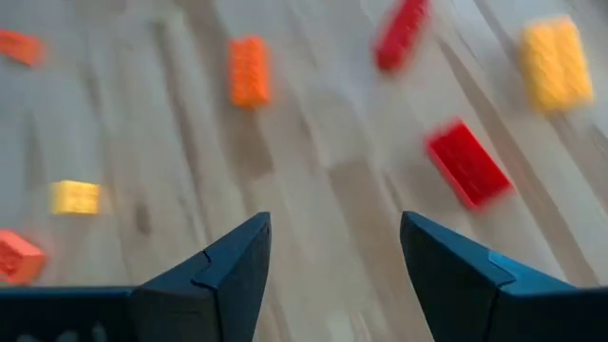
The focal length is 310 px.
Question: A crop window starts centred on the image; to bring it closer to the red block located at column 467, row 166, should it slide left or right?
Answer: right

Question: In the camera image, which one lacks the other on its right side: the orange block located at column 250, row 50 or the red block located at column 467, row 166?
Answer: the red block

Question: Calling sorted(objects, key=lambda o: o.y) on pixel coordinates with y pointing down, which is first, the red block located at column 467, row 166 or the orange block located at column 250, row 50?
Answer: the orange block

